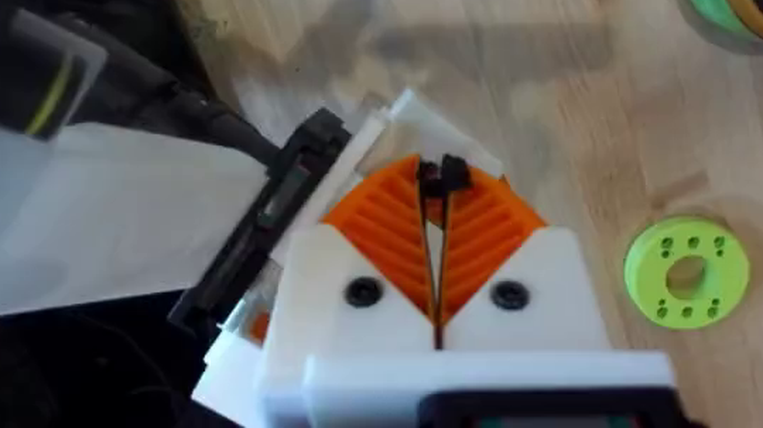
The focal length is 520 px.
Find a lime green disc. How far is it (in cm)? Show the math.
Position in the image: (688, 263)
Edges: (625, 272), (748, 272)
Size in pixels = 748 - 625 = 123 px
Actual size: about 9.1 cm
Distance = focal length * actual size / size in pixels = 520 * 9.1 / 123 = 38.5 cm
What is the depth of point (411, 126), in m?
0.215
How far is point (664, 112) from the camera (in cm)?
39.5
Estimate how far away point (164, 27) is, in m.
0.384
